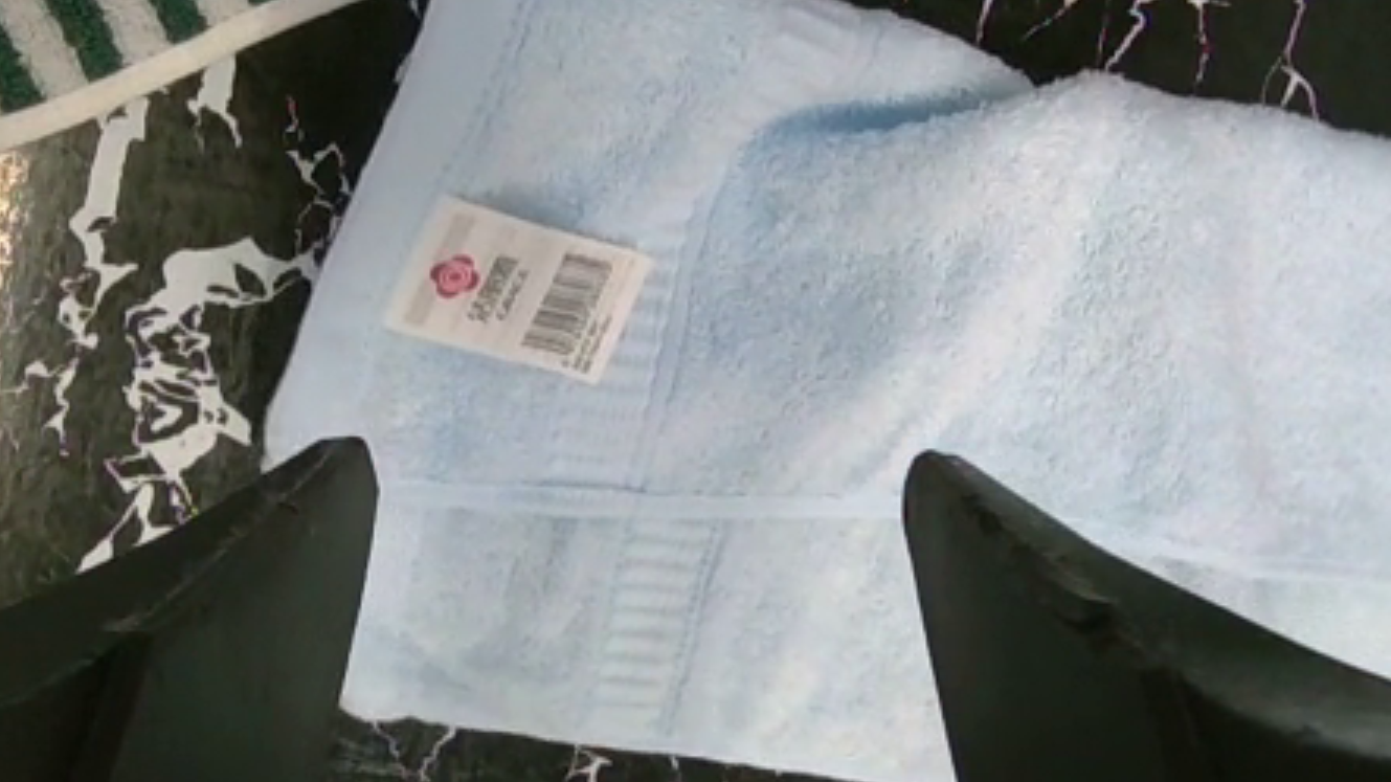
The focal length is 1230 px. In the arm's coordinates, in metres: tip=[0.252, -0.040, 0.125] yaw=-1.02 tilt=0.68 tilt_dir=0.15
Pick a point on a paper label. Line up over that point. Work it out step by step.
Paper label: pixel (516, 284)
Where the gripper would land: (492, 296)
Gap right in the picture ≈ 0.005 m
Gap up in the picture ≈ 0.002 m
Picture right, in the arm's axes = (cos(yaw), sin(yaw)) = (cos(-1.02), sin(-1.02)) = (0.523, -0.852)
Picture up, in the arm's axes = (-sin(yaw), cos(yaw)) = (0.852, 0.523)
Move = gap right × picture right + gap up × picture up = 0.005 × (0.523, -0.852) + 0.002 × (0.852, 0.523) = (0.004, -0.003) m
Target = tip + move = (0.252, -0.040) + (0.004, -0.003) = (0.256, -0.043) m
Length of the move = √(0.004² + (-0.003)²) = 0.005 m
Lined up before the move (within 0.02 m)? 0.005 < 0.02, so yes
